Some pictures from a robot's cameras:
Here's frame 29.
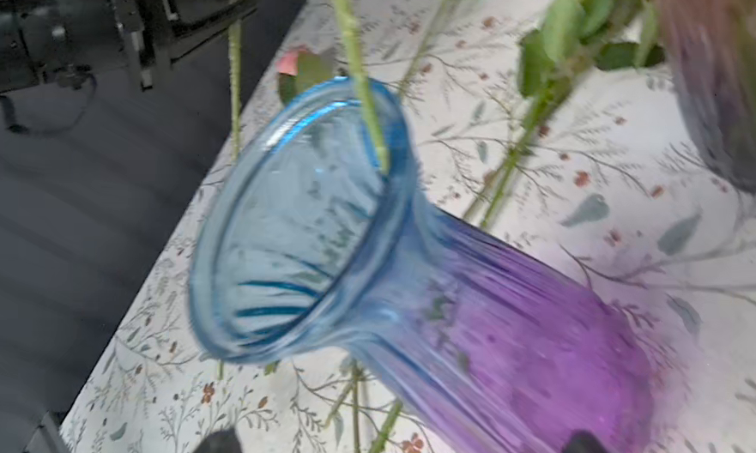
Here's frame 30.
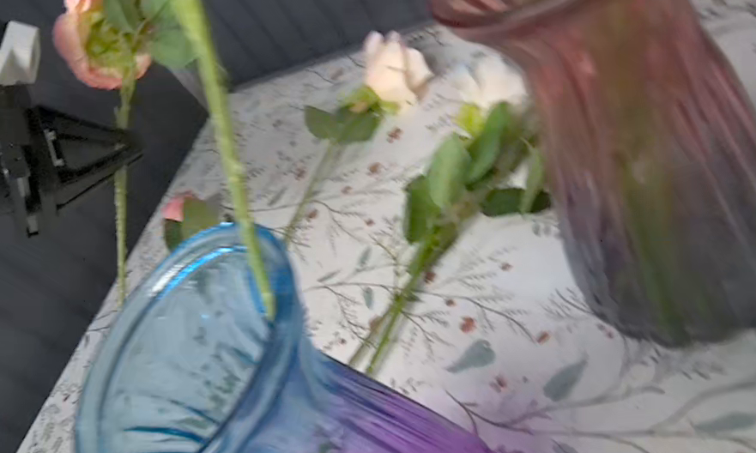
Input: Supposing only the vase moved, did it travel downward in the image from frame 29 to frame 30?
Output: yes
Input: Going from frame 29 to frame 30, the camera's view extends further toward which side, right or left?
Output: right
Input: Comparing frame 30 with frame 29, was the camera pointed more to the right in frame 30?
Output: yes
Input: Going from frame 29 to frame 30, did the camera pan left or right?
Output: right
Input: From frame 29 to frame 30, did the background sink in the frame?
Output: yes
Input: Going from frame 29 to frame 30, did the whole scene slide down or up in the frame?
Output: down
